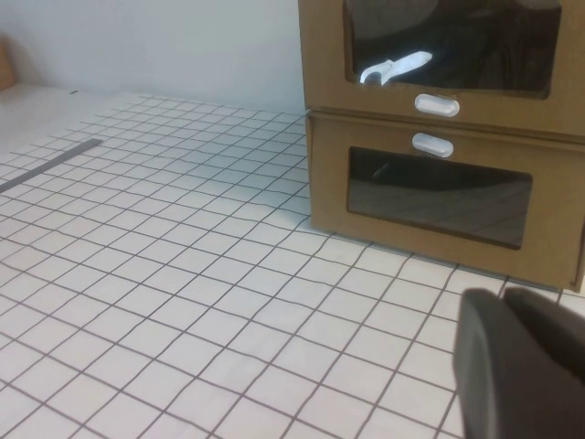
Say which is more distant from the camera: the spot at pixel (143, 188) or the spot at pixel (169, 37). spot at pixel (169, 37)
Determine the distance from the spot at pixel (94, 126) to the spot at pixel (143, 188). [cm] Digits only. 35.7
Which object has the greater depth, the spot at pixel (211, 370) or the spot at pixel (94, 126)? spot at pixel (94, 126)
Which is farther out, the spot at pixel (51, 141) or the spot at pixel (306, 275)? spot at pixel (51, 141)
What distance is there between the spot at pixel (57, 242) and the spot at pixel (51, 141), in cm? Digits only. 41.6
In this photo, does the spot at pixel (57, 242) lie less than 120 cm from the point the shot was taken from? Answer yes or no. Yes.
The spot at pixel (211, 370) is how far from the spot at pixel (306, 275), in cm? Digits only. 15.3
